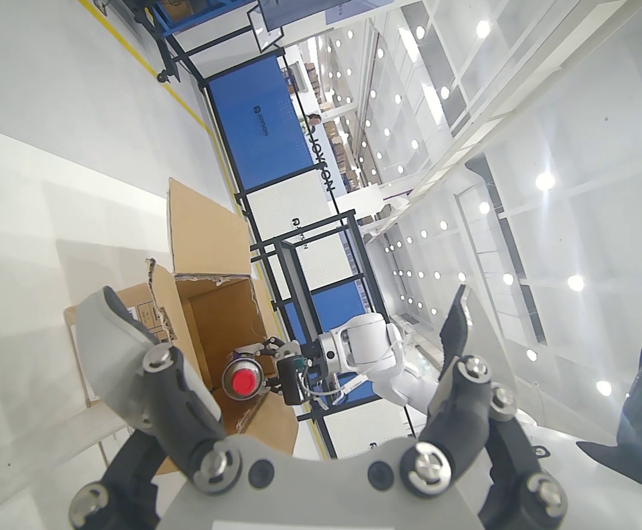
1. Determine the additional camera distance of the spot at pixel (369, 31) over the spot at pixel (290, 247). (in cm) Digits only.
305
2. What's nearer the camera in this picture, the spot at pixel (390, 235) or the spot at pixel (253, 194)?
spot at pixel (253, 194)
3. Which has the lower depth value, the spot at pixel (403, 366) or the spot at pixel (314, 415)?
spot at pixel (403, 366)
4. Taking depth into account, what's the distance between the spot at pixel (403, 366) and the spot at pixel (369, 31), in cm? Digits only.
562
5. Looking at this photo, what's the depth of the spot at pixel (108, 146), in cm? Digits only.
152
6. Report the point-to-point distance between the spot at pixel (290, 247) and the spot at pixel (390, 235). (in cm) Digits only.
560
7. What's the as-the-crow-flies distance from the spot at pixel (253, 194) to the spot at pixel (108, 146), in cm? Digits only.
196
